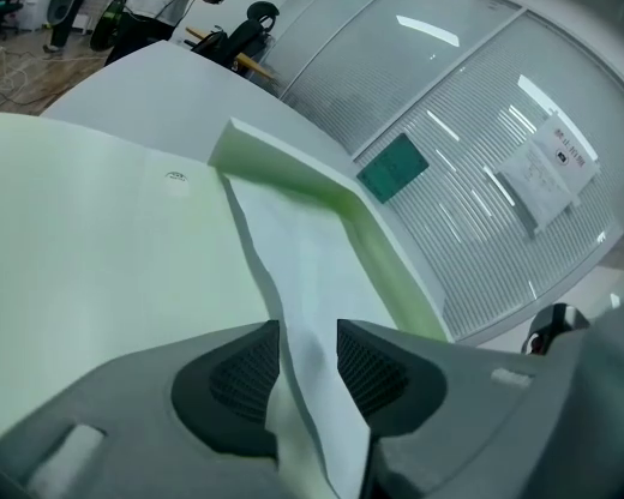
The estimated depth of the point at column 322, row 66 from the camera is 1109 millimetres.
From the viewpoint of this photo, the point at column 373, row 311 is 215 millimetres away.
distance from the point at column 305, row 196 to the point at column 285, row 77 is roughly 2112 millimetres
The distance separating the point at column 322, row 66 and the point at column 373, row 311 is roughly 1860 millimetres.
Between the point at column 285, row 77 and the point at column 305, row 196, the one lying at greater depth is the point at column 285, row 77.
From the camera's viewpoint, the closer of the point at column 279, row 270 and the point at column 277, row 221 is the point at column 279, row 270.
